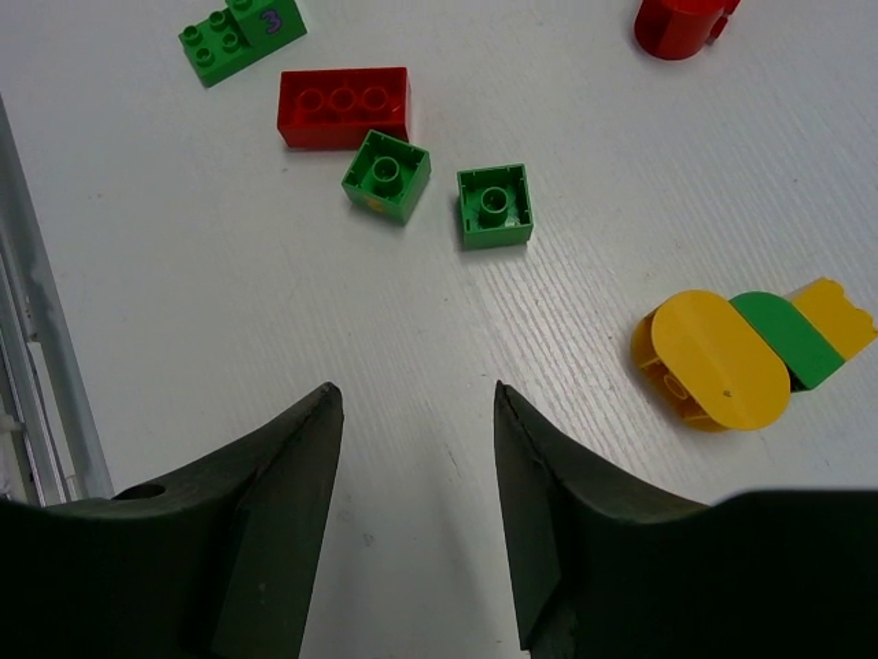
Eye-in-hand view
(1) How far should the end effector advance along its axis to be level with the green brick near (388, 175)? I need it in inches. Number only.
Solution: 5.9
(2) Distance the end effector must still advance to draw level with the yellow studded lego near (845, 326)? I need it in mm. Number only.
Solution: 61
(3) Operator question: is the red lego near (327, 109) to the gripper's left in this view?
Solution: Yes
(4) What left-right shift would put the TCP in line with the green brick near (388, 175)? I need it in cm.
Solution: 2.0 left
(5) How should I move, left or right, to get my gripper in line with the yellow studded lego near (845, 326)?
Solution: right
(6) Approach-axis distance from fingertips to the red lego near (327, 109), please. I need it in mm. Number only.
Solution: 175
